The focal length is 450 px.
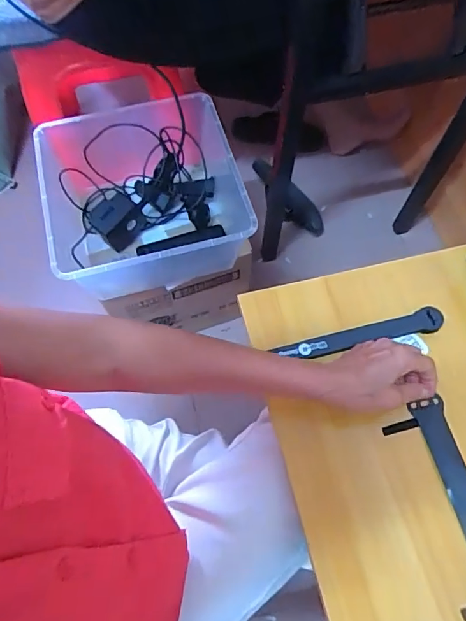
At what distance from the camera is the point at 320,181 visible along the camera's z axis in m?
1.194

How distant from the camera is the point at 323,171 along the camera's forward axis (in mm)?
1196

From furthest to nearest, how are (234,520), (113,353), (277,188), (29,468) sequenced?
(277,188) > (234,520) > (113,353) > (29,468)

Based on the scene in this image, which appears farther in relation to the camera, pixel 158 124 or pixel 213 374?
pixel 158 124

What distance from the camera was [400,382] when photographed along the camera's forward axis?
1.457 ft

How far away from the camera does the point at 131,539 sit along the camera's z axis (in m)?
0.380

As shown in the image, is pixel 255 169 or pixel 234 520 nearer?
pixel 234 520

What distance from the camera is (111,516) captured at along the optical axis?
1.202 feet

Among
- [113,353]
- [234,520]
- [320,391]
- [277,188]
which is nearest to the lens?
[113,353]

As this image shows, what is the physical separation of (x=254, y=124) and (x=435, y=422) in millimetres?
967

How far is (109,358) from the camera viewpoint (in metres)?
0.375

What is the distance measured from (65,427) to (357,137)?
3.772ft

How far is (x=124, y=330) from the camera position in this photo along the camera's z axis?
377 mm

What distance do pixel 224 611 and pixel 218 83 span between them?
0.842 m

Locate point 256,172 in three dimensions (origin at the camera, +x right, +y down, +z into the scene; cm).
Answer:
(6.2, -37.2, 119.4)

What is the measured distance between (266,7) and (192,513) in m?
0.688

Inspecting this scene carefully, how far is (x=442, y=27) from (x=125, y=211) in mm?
569

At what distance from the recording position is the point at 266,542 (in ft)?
1.509

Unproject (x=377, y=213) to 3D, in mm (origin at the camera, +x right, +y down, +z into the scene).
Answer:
(383, -260, 1199)

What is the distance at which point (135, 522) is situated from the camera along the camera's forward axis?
390 millimetres

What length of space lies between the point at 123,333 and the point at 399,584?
35.3cm

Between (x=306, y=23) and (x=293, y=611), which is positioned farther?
(x=293, y=611)

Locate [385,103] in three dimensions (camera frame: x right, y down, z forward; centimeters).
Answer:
(37.7, -51.5, 110.5)
